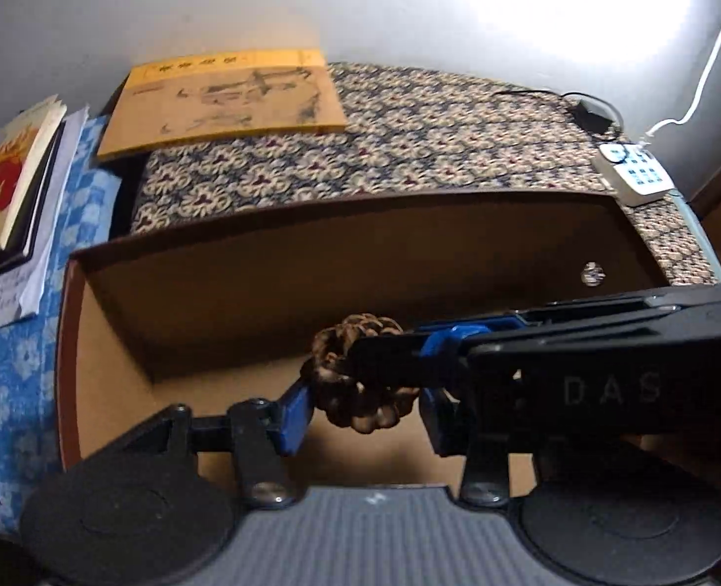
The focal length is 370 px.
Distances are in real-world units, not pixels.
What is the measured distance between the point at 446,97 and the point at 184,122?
0.329m

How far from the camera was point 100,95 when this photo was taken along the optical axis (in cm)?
34.6

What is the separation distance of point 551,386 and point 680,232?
2.002 feet

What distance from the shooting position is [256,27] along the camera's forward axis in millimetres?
359

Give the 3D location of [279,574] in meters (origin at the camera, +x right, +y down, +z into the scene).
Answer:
(-0.013, 0.041, 0.041)

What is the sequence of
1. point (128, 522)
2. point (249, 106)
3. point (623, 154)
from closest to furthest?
point (128, 522)
point (249, 106)
point (623, 154)

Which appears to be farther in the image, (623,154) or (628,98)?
(628,98)

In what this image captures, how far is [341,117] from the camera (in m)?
0.345

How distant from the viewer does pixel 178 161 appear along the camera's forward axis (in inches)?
11.51

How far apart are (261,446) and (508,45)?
609mm

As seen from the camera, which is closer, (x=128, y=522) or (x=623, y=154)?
(x=128, y=522)

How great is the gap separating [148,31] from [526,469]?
583mm

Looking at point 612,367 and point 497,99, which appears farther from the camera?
point 497,99

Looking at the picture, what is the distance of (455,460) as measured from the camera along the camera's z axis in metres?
0.209

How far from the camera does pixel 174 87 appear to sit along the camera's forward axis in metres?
0.328

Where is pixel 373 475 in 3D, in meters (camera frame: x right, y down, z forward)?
(0.007, 0.108, 0.198)

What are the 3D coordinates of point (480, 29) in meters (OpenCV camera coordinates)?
(0.170, -0.387, 0.413)

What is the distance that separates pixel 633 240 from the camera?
20.7cm

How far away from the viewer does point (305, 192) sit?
11.74 inches

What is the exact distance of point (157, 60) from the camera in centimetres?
34.7

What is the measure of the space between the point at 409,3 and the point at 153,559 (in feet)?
1.786

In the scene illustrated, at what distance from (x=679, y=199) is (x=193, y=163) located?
3.829 ft

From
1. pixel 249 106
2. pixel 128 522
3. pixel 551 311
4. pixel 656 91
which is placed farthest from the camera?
pixel 656 91
